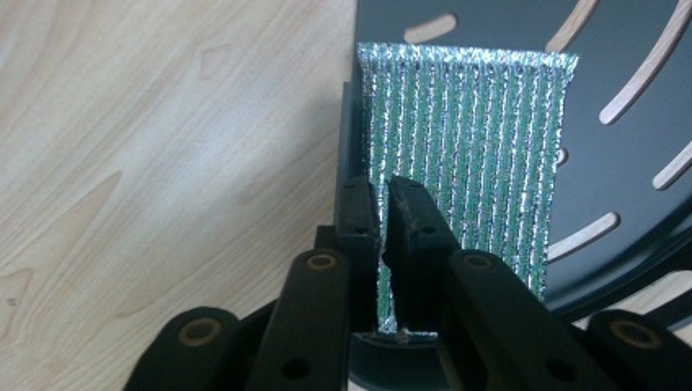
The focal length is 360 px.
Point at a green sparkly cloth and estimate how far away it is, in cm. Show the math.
Position in the image: (462, 105)
Opposite edges: (366, 149), (553, 176)
Size in pixels = sqrt((553 - 366)**2 + (176 - 149)**2) = 189 px
Actual size ~ 7.0 cm
Depth = focal length * actual size / size in pixels = 360 * 7.0 / 189 = 13.3 cm
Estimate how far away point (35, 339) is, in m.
0.188
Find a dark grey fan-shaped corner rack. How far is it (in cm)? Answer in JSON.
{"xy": [621, 224], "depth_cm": 16.7}
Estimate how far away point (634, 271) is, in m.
0.166
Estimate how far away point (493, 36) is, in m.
0.162
